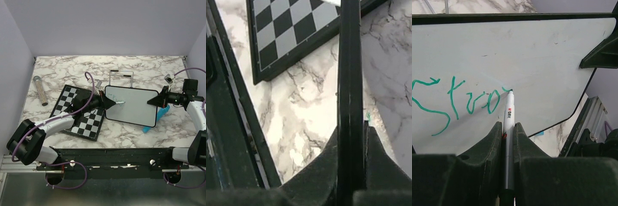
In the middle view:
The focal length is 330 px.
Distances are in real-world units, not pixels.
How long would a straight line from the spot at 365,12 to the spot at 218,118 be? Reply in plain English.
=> roughly 29.9 centimeters
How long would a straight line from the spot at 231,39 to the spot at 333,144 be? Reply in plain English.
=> roughly 52.5 centimeters
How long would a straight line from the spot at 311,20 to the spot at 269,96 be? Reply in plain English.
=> roughly 12.5 centimeters
